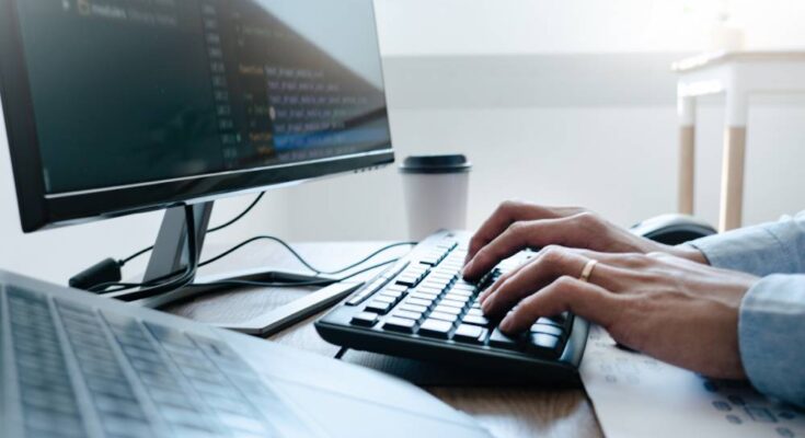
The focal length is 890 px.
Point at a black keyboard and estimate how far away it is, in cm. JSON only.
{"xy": [451, 318], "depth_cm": 66.1}
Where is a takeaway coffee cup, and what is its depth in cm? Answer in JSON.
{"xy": [435, 193], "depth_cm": 119.2}
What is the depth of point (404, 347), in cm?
62.9
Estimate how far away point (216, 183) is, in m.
0.75
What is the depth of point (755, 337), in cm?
60.8
